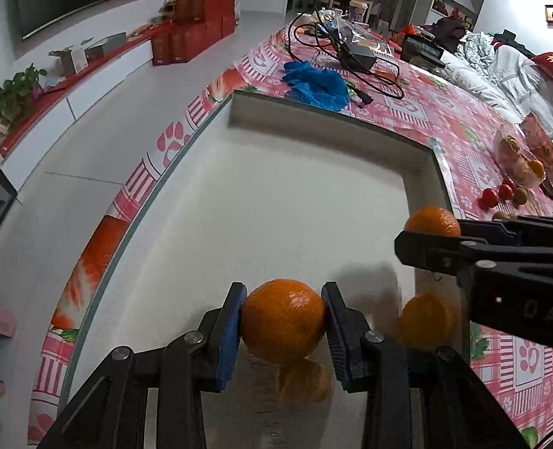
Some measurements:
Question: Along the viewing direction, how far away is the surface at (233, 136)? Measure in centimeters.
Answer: 22.5 centimeters.

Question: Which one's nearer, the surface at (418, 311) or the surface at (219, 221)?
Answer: The surface at (418, 311).

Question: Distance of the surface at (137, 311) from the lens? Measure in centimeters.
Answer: 13.0 centimeters.

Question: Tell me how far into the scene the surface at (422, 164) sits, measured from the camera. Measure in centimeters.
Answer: 21.7 centimeters.

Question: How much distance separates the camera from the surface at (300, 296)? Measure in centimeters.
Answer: 9.8 centimeters.

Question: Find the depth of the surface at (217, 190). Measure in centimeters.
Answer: 18.8 centimeters.

